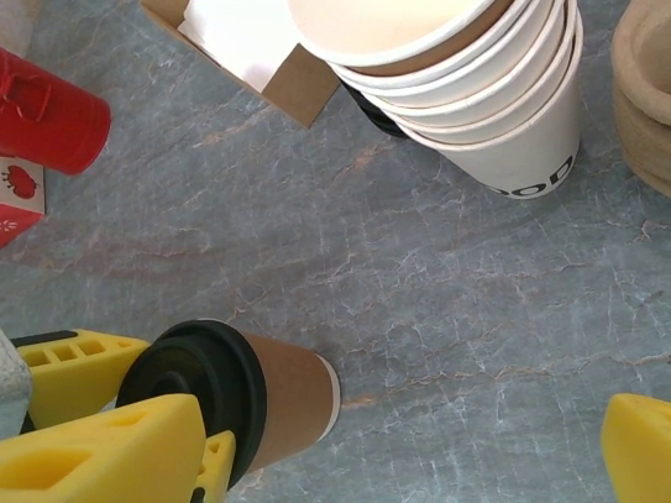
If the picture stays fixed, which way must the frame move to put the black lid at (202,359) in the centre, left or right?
Left
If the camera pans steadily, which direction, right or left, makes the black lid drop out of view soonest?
Right
